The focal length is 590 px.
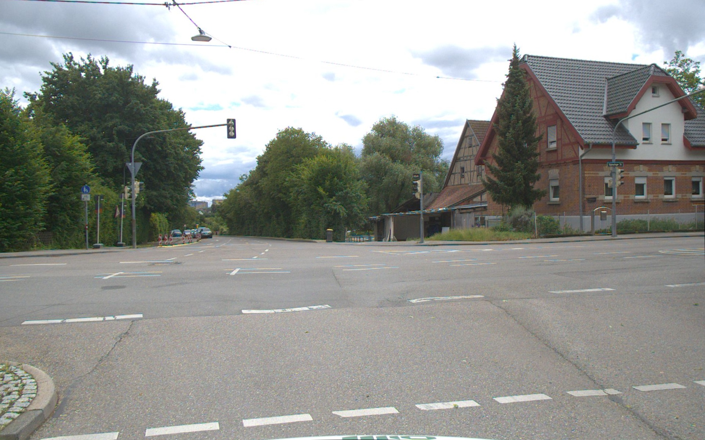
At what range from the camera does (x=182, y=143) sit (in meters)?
56.1

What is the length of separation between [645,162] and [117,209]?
34.2 metres

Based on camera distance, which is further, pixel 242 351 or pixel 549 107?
pixel 549 107

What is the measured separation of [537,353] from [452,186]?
185 ft

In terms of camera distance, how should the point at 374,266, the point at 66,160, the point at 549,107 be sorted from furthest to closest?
the point at 549,107 > the point at 66,160 > the point at 374,266

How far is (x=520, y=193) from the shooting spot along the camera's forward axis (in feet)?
113

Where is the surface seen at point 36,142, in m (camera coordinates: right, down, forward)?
(-16.99, -3.72, 31.34)

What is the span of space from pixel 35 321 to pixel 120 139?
1629 inches

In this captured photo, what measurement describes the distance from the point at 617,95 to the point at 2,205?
32.6m

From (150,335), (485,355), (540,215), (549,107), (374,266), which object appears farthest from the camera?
(549,107)

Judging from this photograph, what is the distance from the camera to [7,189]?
25372 mm

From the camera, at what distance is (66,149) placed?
107 ft

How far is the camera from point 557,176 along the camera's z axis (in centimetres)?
3480

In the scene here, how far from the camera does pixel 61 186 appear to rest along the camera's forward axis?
32.7 meters

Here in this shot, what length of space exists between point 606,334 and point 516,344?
142cm

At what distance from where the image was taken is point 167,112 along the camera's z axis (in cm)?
5882

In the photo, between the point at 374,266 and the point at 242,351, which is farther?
the point at 374,266

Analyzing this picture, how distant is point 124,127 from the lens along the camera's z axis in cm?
4648

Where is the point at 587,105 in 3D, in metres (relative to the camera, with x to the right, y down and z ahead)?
(13.45, -6.20, 34.73)

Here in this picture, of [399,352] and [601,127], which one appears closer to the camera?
[399,352]

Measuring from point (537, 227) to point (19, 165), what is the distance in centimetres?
2436

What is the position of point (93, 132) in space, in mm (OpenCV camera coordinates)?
(-20472, -6180, 45767)

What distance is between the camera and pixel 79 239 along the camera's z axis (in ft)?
115
